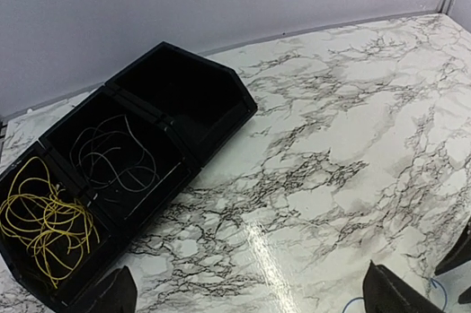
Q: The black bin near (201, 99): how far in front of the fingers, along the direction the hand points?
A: The black bin near (201, 99) is 39 cm ahead.
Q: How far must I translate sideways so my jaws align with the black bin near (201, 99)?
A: About 7 cm to the left, I think.
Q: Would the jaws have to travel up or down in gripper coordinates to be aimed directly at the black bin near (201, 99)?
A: Move down.
